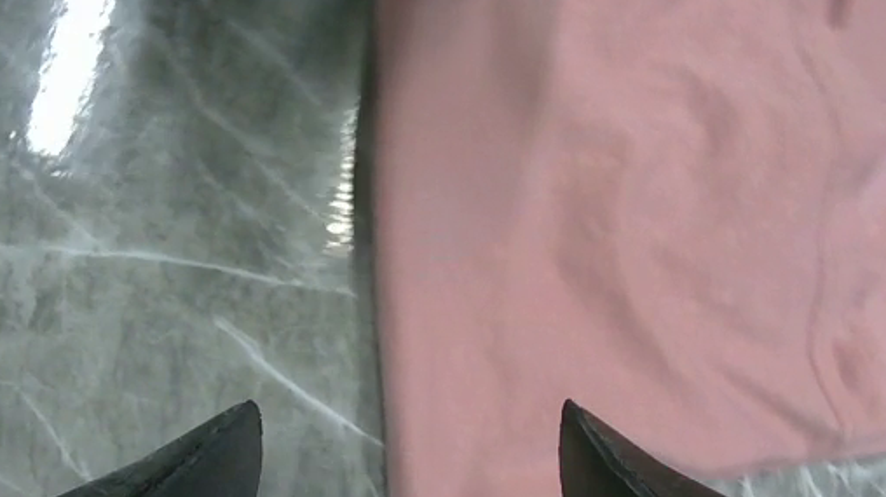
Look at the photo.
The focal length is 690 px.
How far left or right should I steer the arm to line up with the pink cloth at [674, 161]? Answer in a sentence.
The TCP must translate sideways to align with the pink cloth, by 9.6 centimeters to the right.
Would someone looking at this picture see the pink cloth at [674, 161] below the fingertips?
Nope.
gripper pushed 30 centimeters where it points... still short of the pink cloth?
nope
